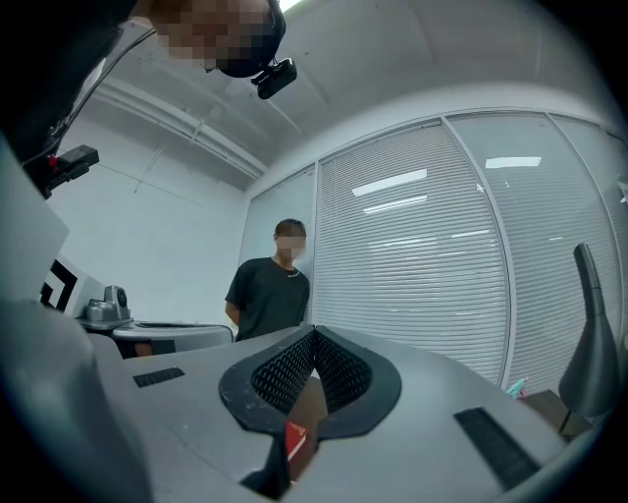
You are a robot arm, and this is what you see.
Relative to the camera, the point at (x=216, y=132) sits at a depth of 117.8 cm.
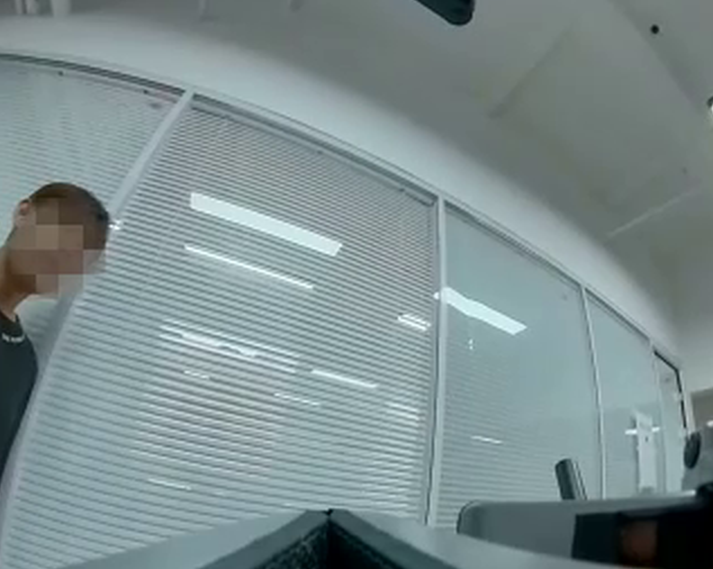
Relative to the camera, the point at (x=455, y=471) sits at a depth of 93.9 cm.
